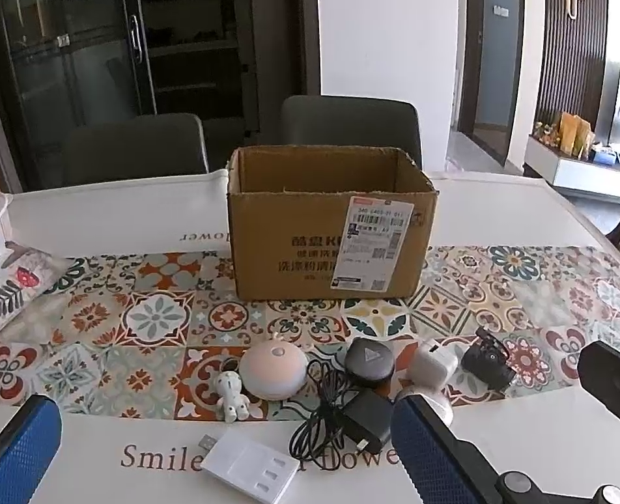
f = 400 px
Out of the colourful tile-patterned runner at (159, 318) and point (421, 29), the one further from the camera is point (421, 29).
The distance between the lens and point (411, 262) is 48 cm.
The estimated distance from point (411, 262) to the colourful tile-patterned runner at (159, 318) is 32 cm.
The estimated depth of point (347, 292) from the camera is 50 cm.
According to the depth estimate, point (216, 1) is 280 cm from the camera.
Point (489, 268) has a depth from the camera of 59 cm.
